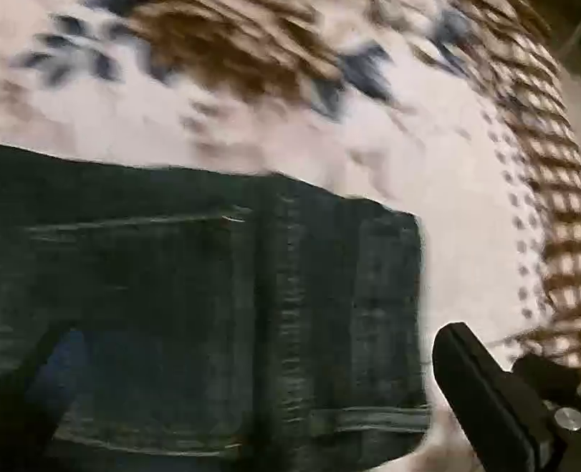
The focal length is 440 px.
### what's the gap in depth from the point at (402, 440) to the point at (473, 220)
Just about 6.8 cm.

### Am I right that the point at (166, 208) is closer to the camera than the point at (402, 117), or not? True or false?
True.

### What's the distance between the point at (394, 78) and the point at (317, 225)?
Roughly 15.6 cm.

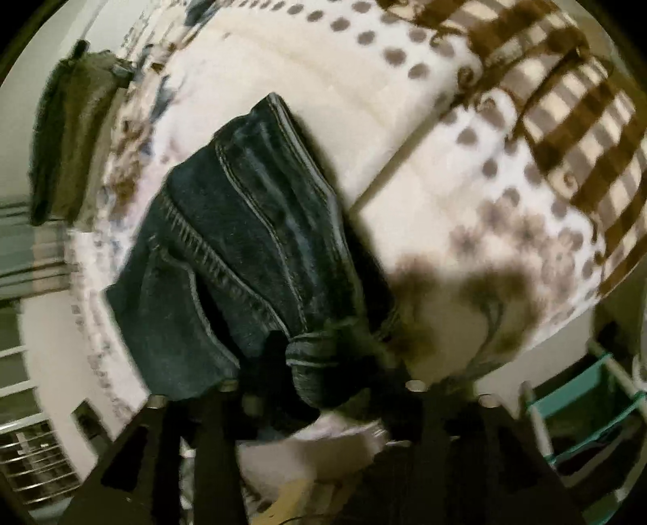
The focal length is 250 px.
### what's the gap in depth from the point at (270, 116) to the point at (132, 141)
Just about 10.7 cm.

### Am I right that the point at (114, 273) is closer to the camera than the point at (495, 203), or not? True or false?
False.

### What's the distance between the point at (495, 203) and the point at (132, 141)?
Roughly 37.6 cm.

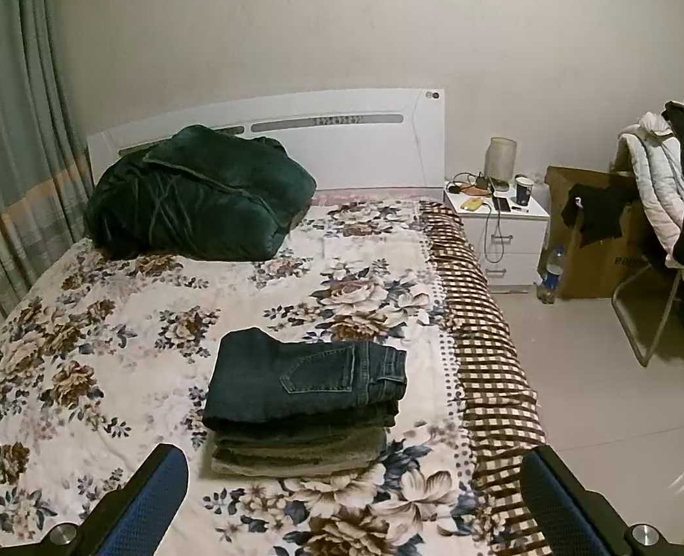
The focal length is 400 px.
### what's the gap in depth from the point at (233, 283) to the point at (330, 166)
Just about 61.5 cm.

### Am I right that the point at (556, 430) is closer to the camera than the point at (497, 41), or not? True or false?
True.

### What's the distance between the point at (346, 75) and the point at (556, 430)?
Roughly 181.2 cm.

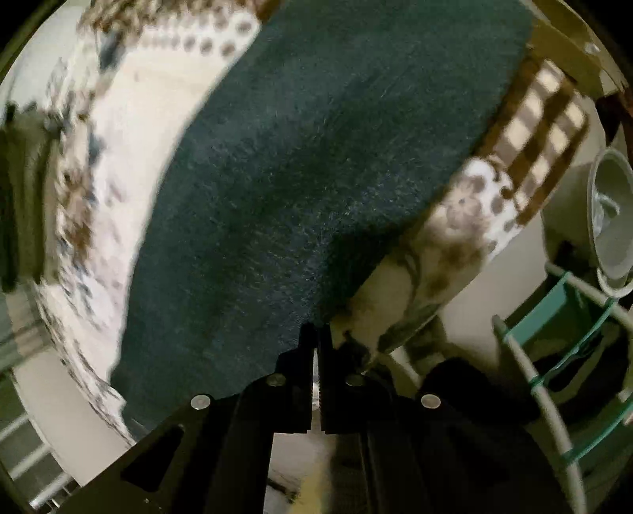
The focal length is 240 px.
### Am I right that the point at (442, 84) is closer to the camera than the point at (124, 148), or not? True or false?
True.

### What's the distance between the point at (130, 173) and the point at (380, 135)?
Roughly 19.2 cm.

